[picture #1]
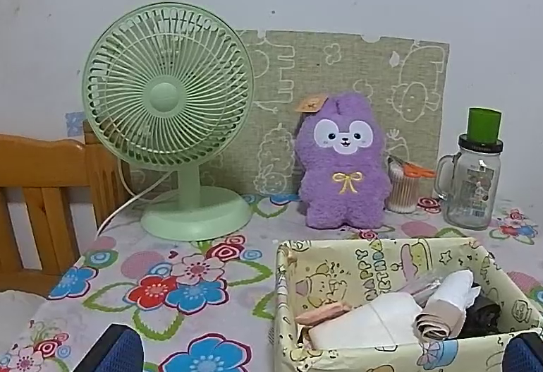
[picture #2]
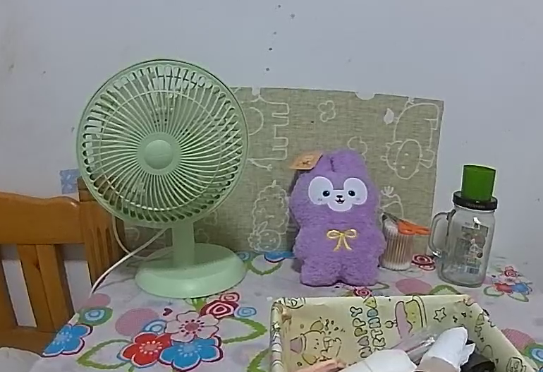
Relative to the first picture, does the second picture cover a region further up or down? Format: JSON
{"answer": "up"}
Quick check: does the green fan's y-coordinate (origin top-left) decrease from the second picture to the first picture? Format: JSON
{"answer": "yes"}
